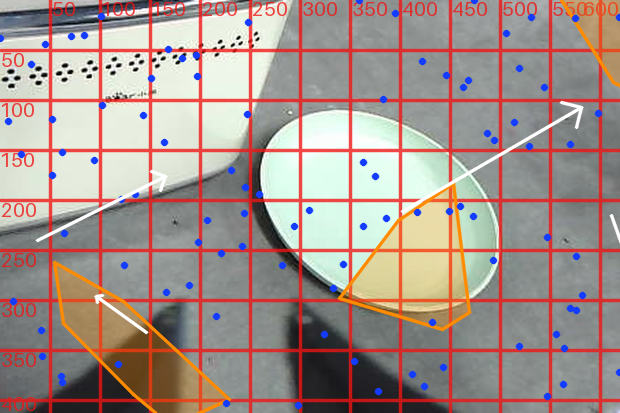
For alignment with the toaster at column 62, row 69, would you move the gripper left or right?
left

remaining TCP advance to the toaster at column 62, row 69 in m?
0.208

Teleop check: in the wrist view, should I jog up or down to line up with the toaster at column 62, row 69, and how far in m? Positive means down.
-0.020

